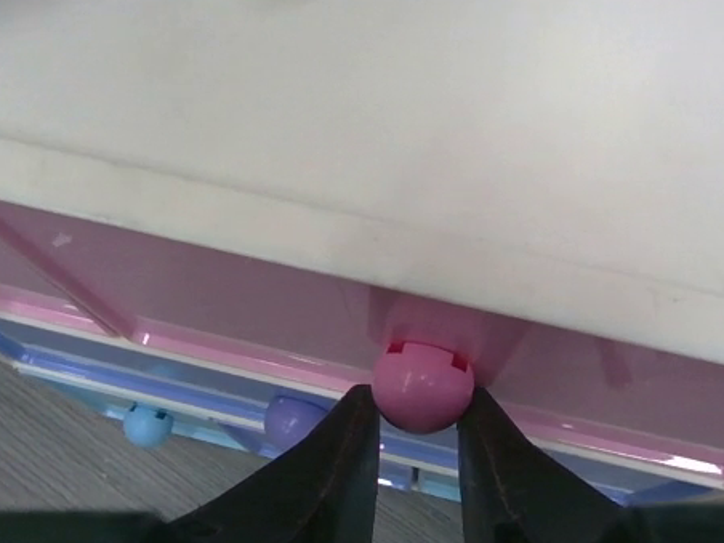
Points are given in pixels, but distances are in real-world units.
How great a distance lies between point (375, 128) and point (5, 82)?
2.30 inches

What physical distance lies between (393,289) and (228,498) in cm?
3.6

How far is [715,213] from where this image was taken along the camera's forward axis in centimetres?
10.2

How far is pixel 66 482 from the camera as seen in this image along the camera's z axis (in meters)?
0.322

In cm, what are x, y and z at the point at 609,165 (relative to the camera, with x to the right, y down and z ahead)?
(3.9, -1.6, 10.6)

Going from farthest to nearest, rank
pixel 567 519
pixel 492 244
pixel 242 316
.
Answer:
pixel 242 316, pixel 492 244, pixel 567 519

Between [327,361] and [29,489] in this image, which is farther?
[29,489]

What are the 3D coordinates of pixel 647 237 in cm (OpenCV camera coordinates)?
(4.3, -0.5, 10.1)

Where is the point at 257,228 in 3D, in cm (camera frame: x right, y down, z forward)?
(-1.5, -0.6, 10.3)

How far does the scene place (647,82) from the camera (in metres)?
0.111

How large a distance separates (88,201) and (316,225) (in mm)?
34

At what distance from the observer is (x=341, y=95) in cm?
11.2

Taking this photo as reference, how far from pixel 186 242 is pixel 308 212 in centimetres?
1.8

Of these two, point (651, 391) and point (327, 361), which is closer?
point (651, 391)

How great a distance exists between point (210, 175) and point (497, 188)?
0.142 feet

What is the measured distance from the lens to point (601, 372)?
0.110 m

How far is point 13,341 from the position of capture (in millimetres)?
206

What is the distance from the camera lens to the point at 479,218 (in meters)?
0.104

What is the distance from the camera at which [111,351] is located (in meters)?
0.184

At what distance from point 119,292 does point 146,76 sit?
1.79 inches

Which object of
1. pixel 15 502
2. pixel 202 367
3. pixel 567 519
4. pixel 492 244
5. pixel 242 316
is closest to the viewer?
pixel 567 519

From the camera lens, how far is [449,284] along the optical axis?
0.324ft

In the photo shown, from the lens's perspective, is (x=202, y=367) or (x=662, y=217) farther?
(x=202, y=367)
